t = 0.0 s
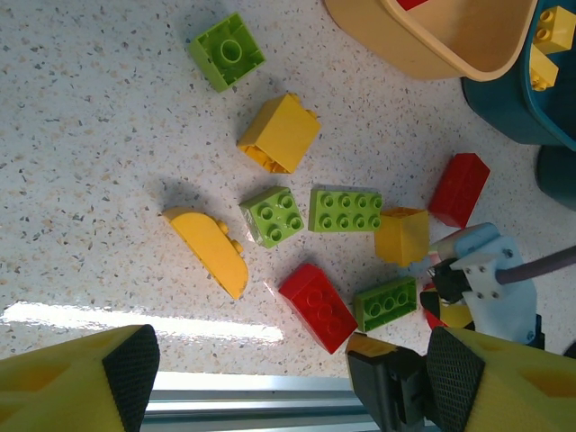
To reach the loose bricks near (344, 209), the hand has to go right.
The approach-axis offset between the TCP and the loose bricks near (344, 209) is 17.6 centimeters.
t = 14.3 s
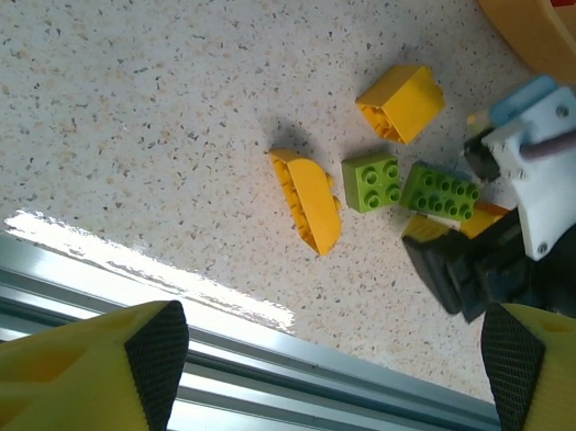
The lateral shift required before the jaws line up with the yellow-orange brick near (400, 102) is 3.8 centimeters right.
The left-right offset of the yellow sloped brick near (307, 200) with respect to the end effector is 1.6 centimeters left.
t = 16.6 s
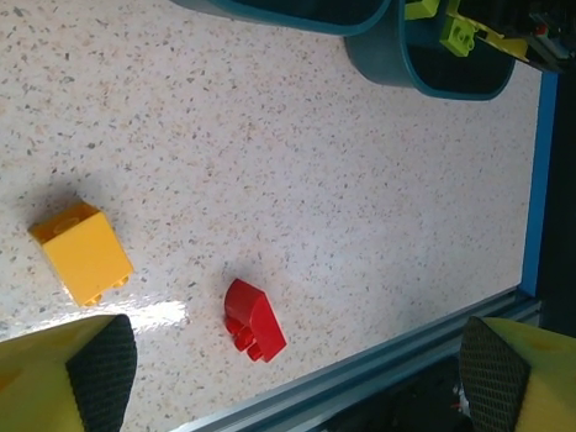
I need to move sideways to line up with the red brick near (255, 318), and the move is 2.8 centimeters left.
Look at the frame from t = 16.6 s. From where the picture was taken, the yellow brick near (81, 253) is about 23.3 centimeters away.
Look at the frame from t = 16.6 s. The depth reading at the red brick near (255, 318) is 30.8 centimeters.
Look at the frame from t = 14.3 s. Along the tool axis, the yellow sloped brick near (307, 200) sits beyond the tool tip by 13.8 centimeters.
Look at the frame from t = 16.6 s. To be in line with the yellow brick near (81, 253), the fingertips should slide 10.5 centimeters left.
